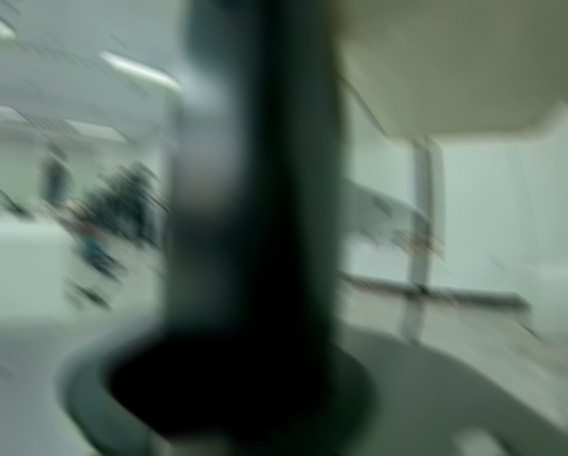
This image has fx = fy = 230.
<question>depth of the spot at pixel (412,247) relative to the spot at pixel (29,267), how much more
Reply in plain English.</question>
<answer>1.44 m, approximately.</answer>
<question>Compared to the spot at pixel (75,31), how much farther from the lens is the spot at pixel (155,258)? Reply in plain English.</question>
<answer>1.70 m, approximately.</answer>
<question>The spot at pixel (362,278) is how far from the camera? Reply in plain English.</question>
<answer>That's 2.47 m.</answer>
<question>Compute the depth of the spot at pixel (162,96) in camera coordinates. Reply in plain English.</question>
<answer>Roughly 3.22 m from the viewpoint.</answer>
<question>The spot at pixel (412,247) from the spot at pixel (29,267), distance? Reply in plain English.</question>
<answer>approx 3.09 m</answer>
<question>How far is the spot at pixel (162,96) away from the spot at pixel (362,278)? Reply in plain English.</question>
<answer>My estimate is 4.12 m.</answer>
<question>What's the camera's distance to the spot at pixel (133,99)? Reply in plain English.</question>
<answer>3.17 m or so.</answer>
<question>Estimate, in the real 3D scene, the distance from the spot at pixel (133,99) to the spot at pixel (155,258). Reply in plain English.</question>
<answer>My estimate is 2.95 m.</answer>
